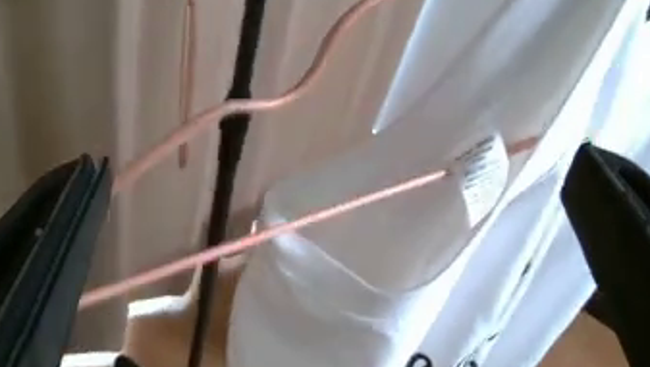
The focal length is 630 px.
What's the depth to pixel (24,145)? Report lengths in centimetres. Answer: 76.2 cm
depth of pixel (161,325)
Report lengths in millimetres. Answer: 1368 mm
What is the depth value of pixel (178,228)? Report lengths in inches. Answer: 46.0 in
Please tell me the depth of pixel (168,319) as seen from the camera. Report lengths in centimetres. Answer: 138.0 cm
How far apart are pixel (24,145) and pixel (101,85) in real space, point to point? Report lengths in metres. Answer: 0.122 m
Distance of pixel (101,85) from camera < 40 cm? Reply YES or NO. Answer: NO
